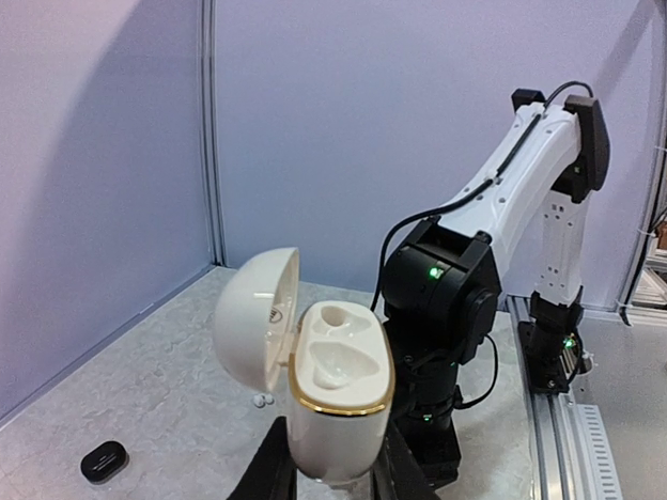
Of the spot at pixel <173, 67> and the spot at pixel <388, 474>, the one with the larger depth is the spot at pixel <173, 67>.
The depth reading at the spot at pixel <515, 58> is 57.3 cm.
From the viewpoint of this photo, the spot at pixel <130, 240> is 65.6 cm away.
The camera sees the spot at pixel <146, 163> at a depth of 67.0 cm.
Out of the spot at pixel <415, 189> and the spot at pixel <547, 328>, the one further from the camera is the spot at pixel <415, 189>.
